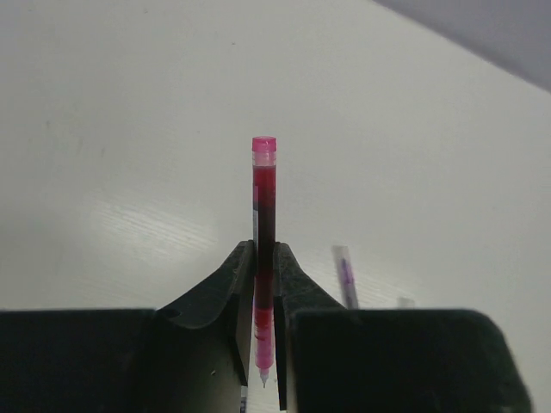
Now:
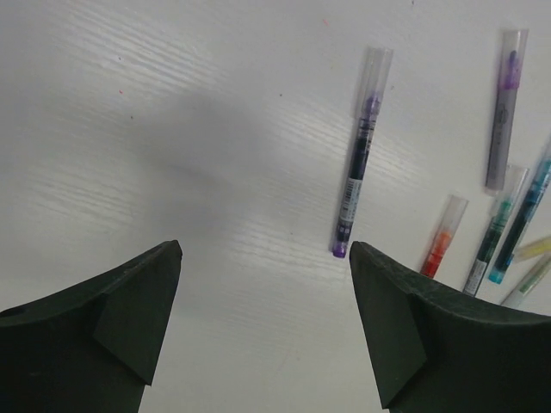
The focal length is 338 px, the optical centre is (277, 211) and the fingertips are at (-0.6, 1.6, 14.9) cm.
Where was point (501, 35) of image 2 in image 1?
[332, 249]
